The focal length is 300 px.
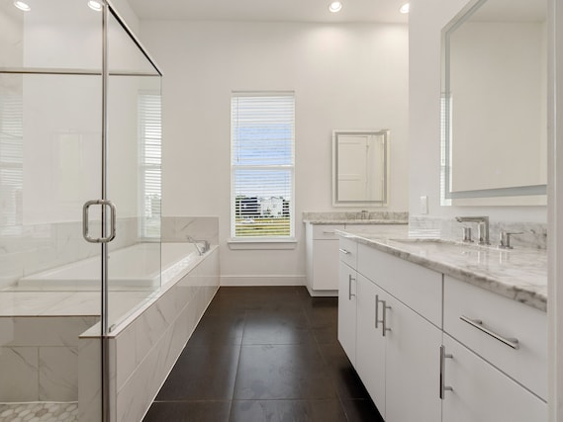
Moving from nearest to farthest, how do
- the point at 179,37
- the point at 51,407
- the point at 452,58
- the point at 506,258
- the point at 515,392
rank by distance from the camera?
the point at 515,392
the point at 506,258
the point at 51,407
the point at 452,58
the point at 179,37

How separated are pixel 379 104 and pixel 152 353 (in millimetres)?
3676

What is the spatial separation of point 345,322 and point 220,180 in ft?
8.20

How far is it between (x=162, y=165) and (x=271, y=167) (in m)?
1.36

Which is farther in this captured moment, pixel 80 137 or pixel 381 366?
pixel 80 137

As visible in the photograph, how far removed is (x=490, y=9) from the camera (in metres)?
1.43

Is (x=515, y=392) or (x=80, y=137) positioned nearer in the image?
(x=515, y=392)

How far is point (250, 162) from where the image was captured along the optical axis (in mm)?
3870

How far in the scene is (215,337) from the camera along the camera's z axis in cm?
227

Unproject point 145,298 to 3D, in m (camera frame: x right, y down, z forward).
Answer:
(-0.74, 0.48, 1.61)

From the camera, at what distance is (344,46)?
386 centimetres

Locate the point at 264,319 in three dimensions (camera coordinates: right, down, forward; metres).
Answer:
(-0.15, 0.96, 2.67)

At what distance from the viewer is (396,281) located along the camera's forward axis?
1181 mm

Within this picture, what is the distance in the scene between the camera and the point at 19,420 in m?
1.24

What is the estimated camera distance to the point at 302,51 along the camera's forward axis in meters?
3.83

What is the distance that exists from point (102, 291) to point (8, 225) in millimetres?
1040

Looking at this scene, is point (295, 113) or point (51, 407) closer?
point (51, 407)

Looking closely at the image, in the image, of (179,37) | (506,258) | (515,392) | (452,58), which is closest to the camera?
(515,392)

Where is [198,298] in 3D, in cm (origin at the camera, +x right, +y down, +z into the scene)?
(-73, 76, 259)

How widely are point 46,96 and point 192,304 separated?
1799 mm

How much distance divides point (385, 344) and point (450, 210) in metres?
0.87

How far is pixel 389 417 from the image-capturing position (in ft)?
4.01

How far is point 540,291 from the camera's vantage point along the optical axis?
566 millimetres
